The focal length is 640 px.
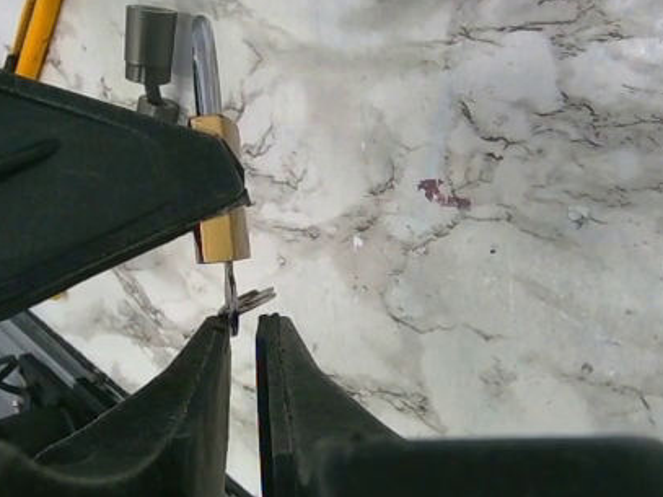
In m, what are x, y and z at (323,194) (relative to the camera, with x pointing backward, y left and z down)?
(-0.313, 0.004, -0.026)

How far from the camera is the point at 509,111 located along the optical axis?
0.811ft

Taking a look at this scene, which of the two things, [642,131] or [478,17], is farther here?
[478,17]

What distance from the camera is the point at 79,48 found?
44.4 centimetres

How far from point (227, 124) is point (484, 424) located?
191mm

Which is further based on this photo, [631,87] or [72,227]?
[631,87]

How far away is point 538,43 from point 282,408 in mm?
194

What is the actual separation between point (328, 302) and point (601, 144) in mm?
147

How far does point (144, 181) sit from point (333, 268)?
198mm

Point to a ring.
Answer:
[241, 297]

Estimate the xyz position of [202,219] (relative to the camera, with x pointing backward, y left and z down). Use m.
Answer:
(-0.127, 0.026, -0.006)

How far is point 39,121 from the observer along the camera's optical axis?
0.12m

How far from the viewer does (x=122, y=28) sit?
1.330 ft

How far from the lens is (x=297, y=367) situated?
108 mm

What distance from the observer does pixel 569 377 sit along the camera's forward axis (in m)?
0.25

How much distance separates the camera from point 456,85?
260 mm

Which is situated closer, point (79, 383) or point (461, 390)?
point (461, 390)

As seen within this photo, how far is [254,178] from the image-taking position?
0.34 meters
